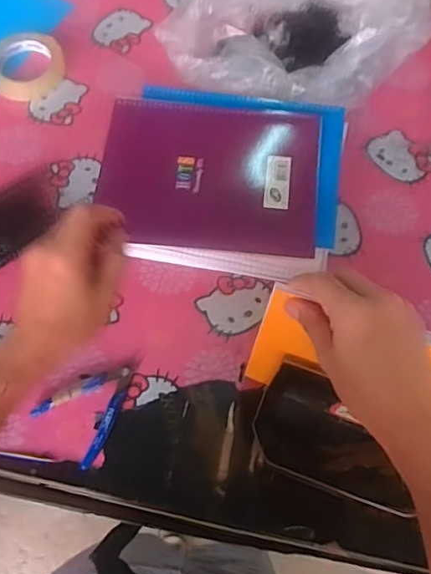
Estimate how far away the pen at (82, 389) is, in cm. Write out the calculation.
Edge pixels: (32, 407), (134, 369)
Actual size across the line of sight ≈ 11.7 cm
Size in pixels = √((134 − 32)² + (407 − 369)²) = 109 px
Focal length ≈ 560 px
Distance from the camera = focal length × actual size ÷ size in pixels = 560 × 11.7 ÷ 109 = 60.1 cm
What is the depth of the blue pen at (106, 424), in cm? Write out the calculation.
Edge pixels: (122, 367), (90, 469)
Actual size across the line of sight ≈ 11.3 cm
Size in pixels = √((122 − 90)² + (469 − 367)²) = 107 px
Distance from the camera = focal length × actual size ÷ size in pixels = 560 × 11.3 ÷ 107 = 59.1 cm
